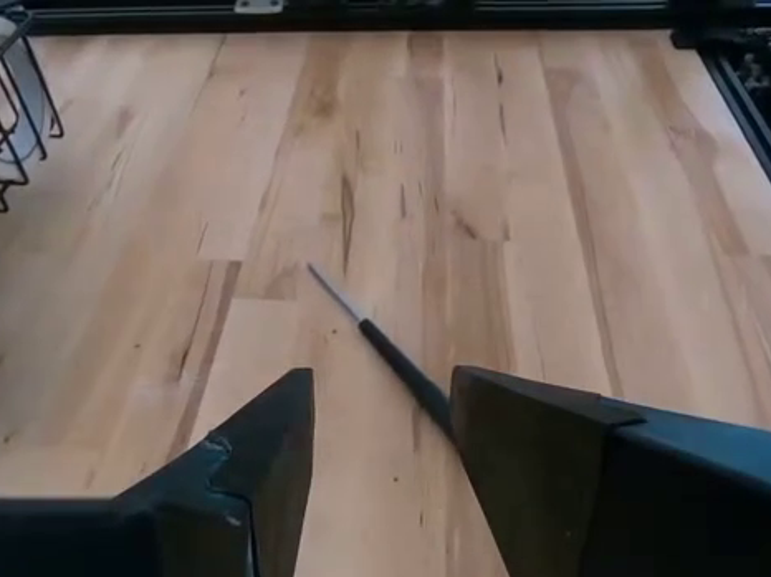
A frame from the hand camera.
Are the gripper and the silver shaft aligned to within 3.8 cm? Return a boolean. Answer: false
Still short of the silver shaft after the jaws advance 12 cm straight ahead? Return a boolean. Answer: true
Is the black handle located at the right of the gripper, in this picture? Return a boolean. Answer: true
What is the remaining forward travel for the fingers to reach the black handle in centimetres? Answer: 15.3
